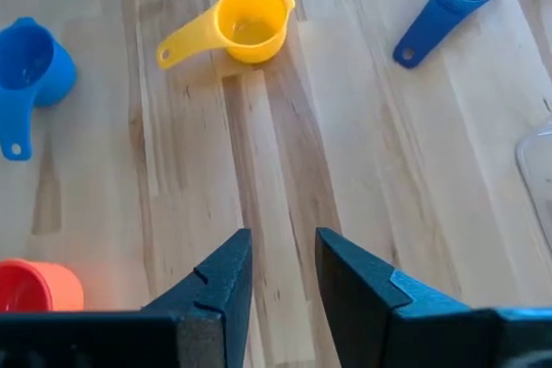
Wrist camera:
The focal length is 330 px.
> How far up or down in the gripper frame must the TCP shift to be aligned with the orange cup? In centimetres, please. Leave out the unit. Count up as positive.
-12.9
> Identify whether the orange cup is left or right of the gripper in the image.
left
> What distance is the orange cup from the camera at? In centimetres, please. Leave out the unit.
28.9
